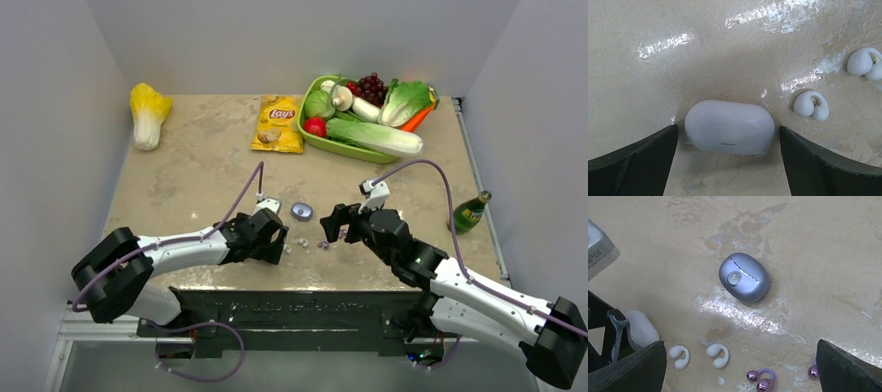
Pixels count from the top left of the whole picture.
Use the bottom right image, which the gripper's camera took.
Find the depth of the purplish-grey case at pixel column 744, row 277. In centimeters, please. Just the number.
29.3
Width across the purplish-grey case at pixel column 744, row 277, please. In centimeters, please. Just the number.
6.2
